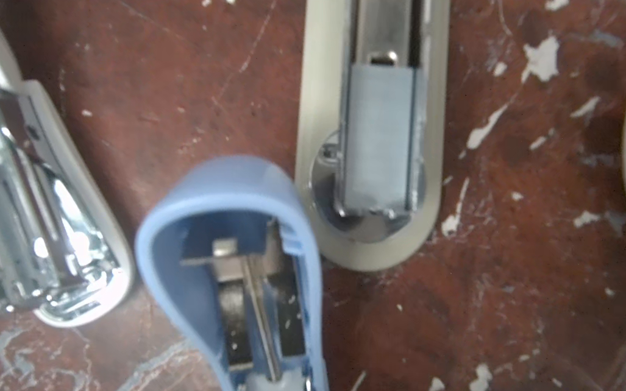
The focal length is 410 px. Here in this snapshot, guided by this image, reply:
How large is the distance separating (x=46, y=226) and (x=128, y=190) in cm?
2.1

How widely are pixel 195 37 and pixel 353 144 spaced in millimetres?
58

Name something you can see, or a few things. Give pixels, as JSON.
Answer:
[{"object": "blue stapler", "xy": [233, 200]}]

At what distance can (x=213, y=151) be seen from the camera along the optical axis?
11.2 cm

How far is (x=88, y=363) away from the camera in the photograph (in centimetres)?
11.5

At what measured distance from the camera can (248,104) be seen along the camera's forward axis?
112 millimetres

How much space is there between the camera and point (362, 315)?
0.109 m

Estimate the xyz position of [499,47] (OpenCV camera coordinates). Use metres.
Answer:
(0.049, -0.036, 0.107)

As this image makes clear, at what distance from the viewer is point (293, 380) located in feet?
0.304

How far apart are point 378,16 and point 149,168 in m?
0.070

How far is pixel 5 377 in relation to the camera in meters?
0.116

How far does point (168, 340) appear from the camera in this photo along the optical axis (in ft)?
0.371

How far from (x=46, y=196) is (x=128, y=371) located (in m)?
0.048

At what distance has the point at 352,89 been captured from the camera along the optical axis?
0.081 metres

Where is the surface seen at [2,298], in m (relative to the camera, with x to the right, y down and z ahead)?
(-0.069, 0.022, 0.096)
